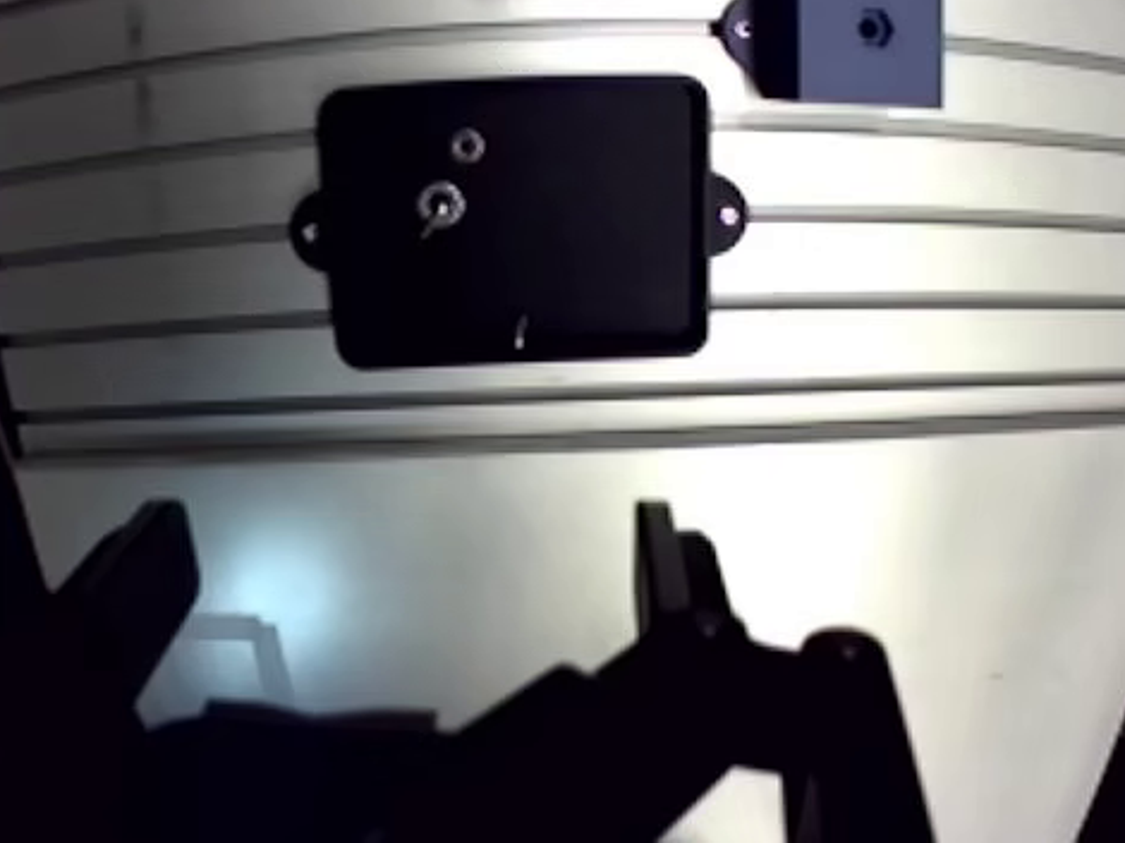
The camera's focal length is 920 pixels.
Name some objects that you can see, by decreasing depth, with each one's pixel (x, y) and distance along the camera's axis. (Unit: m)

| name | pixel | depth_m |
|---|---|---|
| black plastic part | [728, 219] | 0.475 |
| black plastic part | [501, 219] | 0.472 |
| small metal screw | [467, 147] | 0.459 |

